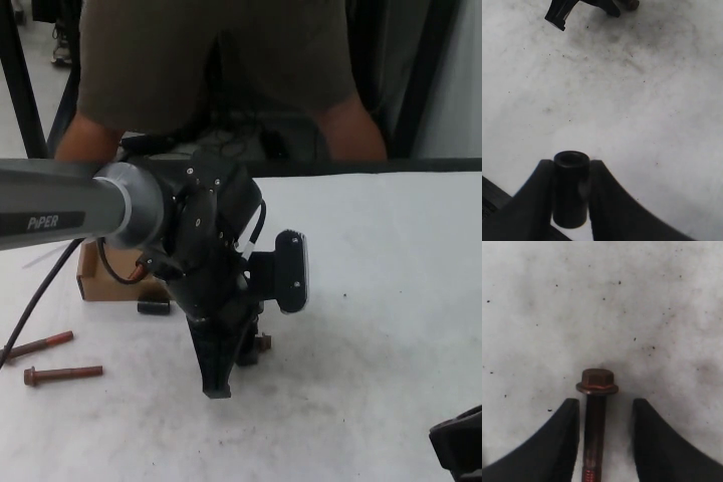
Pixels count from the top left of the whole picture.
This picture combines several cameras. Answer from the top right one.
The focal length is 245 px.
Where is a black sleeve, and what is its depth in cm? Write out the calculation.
Location: (571, 188)
Endpoints: (572, 150), (572, 228)
Size in the image = 228 - 150 = 78 px
Real size ≈ 3.5 cm
Depth = focal length · real size / size in the image = 245 · 3.5 / 78 = 11.0 cm
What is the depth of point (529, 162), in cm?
32.7
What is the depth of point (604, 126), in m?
0.317
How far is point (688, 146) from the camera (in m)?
0.291
